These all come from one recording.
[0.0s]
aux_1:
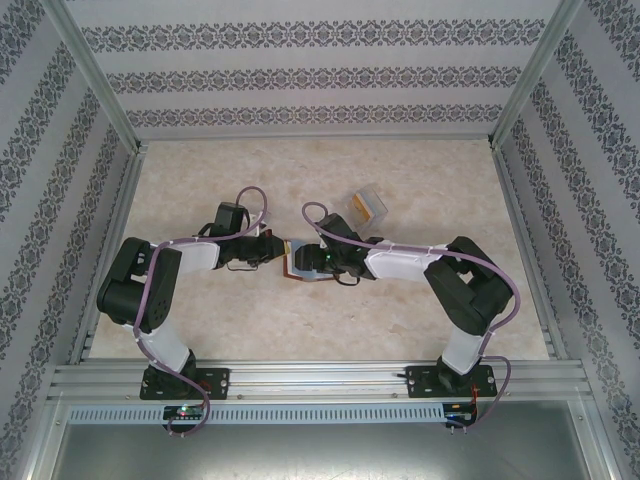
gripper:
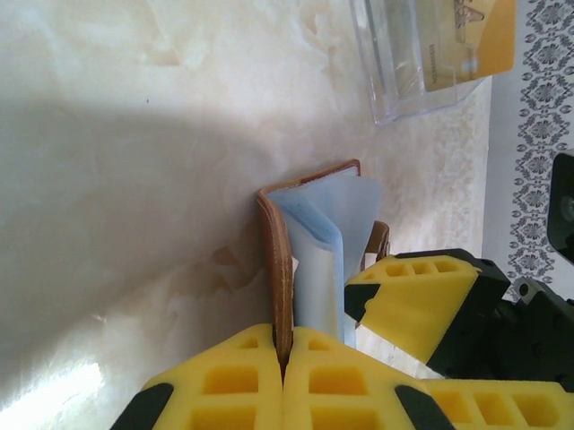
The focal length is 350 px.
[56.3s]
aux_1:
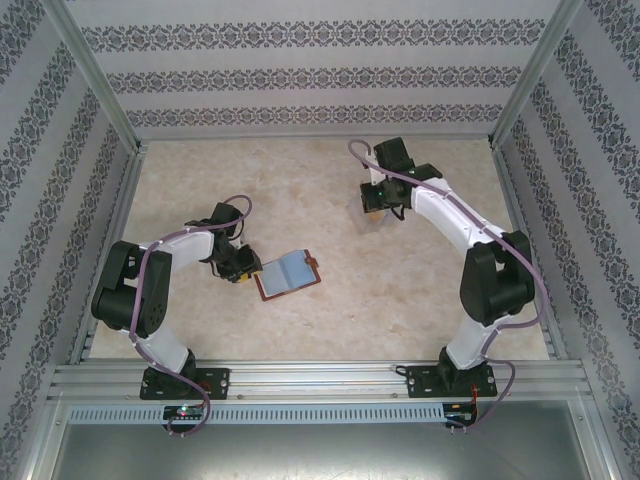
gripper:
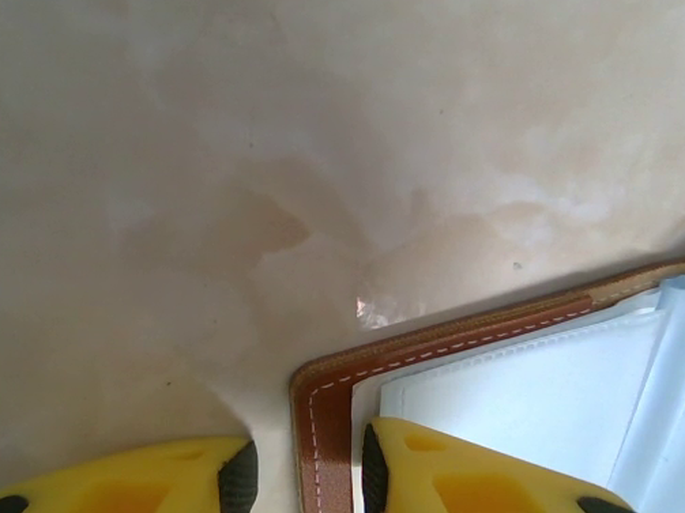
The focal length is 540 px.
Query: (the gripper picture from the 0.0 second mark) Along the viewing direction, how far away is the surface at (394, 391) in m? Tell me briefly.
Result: 0.06 metres.
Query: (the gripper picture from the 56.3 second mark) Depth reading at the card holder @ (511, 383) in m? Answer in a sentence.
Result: I'd estimate 0.11 metres.
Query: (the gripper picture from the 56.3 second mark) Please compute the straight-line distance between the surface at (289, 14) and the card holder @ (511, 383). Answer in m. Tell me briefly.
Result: ~0.08 metres
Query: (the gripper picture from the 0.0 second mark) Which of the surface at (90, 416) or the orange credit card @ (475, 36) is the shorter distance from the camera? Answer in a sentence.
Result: The nearer one is the surface at (90, 416).
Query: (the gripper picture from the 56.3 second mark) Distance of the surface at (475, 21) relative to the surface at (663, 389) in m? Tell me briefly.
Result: About 0.10 metres, straight-line.
